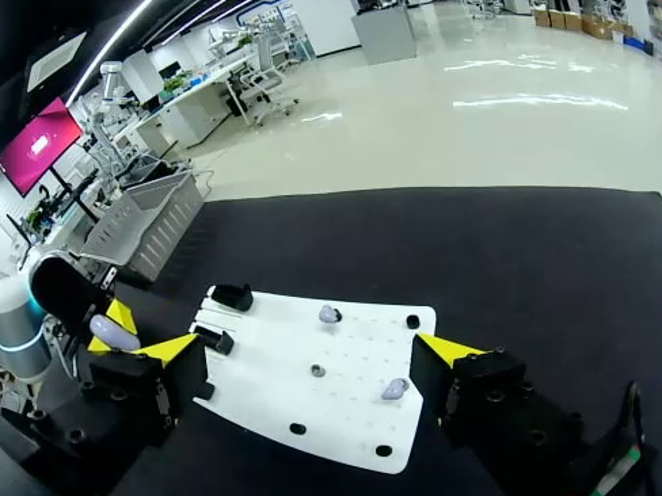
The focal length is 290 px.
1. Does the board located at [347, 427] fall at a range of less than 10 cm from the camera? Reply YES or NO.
NO
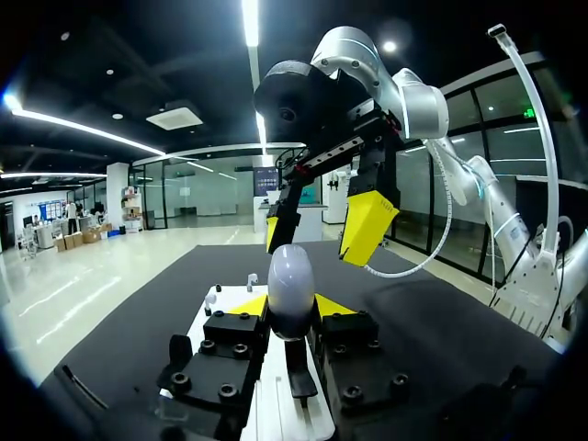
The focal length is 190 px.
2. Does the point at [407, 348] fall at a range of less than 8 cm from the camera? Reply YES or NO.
NO
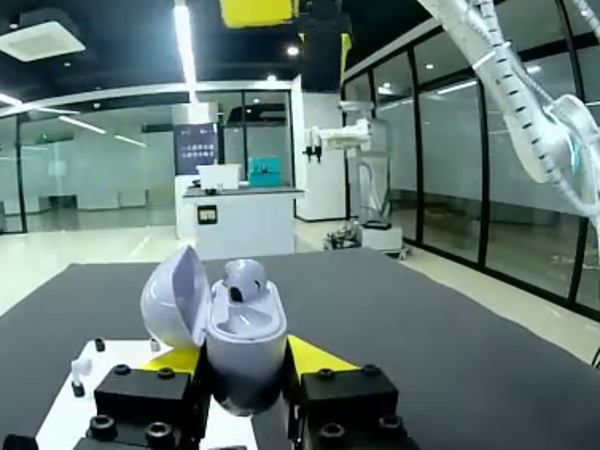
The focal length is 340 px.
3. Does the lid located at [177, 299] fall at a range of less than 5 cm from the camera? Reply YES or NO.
NO
